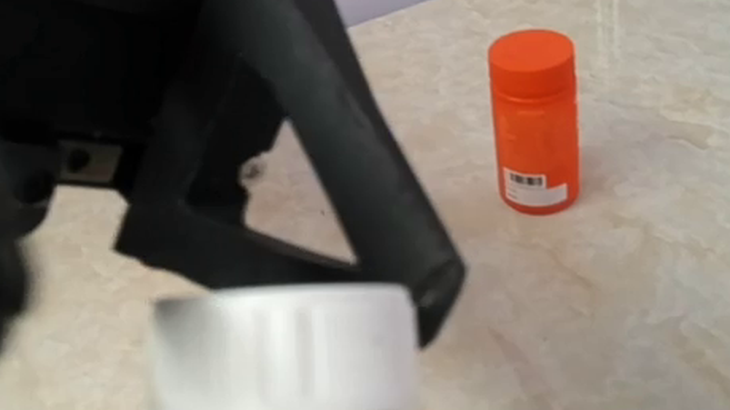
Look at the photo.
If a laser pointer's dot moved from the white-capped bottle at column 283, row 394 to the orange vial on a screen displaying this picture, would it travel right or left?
right

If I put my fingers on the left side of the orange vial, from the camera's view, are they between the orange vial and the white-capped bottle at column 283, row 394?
yes

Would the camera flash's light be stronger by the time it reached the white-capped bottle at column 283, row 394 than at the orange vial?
yes

